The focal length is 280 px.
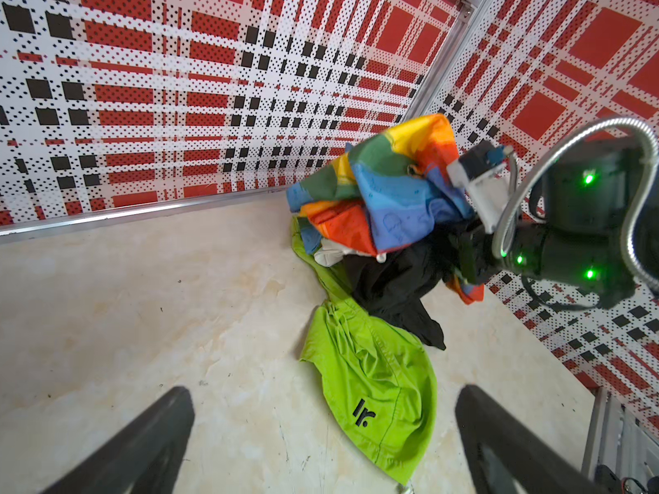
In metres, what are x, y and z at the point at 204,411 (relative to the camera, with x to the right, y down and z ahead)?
(-0.148, 0.181, 0.324)

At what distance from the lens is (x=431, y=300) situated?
1.961ft

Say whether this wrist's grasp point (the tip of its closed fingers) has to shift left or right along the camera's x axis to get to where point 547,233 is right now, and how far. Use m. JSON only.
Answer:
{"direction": "right", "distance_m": 0.209}

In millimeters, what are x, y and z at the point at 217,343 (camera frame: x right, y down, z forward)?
(-154, 124, 377)

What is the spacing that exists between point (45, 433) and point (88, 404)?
0.035 m

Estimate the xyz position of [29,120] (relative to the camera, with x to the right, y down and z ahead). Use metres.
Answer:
(-0.373, -0.147, 0.332)

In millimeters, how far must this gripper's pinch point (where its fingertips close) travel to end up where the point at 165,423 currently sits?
48

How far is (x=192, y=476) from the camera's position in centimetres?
28.5

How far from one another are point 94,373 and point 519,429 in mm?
402

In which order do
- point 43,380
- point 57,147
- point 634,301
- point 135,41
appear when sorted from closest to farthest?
1. point 43,380
2. point 135,41
3. point 57,147
4. point 634,301

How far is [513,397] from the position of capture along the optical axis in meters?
0.510

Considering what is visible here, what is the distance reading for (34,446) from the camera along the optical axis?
0.255 meters

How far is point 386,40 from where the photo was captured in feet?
1.888

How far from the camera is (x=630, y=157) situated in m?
0.211

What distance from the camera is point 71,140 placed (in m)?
0.374

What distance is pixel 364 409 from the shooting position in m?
0.381

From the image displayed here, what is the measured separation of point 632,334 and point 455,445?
18.78 inches

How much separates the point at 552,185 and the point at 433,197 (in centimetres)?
12.8

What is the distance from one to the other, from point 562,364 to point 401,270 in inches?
20.13

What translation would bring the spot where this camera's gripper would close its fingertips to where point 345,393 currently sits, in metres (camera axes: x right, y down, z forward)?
(0.025, 0.140, 0.290)

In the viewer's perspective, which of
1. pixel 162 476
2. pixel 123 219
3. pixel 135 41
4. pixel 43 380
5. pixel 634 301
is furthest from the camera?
pixel 634 301

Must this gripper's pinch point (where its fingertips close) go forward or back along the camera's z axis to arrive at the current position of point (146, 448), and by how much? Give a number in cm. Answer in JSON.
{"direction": "back", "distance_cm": 2.0}

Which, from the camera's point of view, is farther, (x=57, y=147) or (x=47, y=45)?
(x=57, y=147)

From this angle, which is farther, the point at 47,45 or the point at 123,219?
the point at 123,219

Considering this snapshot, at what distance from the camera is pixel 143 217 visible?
469mm

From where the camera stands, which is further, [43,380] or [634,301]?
[634,301]

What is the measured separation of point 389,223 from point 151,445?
316 millimetres
